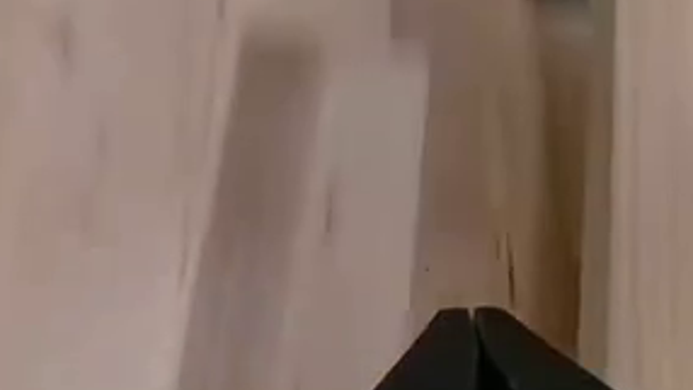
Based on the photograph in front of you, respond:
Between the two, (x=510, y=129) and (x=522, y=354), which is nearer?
(x=522, y=354)

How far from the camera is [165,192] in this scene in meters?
0.17

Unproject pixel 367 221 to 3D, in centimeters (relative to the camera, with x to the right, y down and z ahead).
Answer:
(0.5, 0.6, 17.0)

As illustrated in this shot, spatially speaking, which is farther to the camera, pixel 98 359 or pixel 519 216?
pixel 519 216

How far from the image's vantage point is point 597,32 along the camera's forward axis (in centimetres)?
19.6

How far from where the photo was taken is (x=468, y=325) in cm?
9.8

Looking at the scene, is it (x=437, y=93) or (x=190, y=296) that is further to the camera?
(x=437, y=93)

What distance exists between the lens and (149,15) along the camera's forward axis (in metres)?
0.18

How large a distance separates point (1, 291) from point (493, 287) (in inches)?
3.87

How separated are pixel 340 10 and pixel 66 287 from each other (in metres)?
0.09

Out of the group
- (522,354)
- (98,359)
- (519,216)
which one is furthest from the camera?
(519,216)

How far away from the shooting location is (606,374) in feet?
0.53

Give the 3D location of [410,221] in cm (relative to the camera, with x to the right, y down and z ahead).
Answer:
(1.4, 0.6, 17.1)

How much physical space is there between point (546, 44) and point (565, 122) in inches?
0.84

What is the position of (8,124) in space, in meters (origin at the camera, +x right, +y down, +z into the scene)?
(-0.068, -0.014, 0.166)

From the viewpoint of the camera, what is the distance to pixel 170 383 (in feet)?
0.50

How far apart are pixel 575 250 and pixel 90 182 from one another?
0.10 metres

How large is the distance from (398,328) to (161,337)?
0.155ft

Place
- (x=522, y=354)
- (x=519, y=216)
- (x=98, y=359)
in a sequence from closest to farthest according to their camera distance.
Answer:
(x=522, y=354) → (x=98, y=359) → (x=519, y=216)

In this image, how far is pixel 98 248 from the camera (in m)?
0.16

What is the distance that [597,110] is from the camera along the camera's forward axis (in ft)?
0.61

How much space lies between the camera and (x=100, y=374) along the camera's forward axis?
5.96 inches
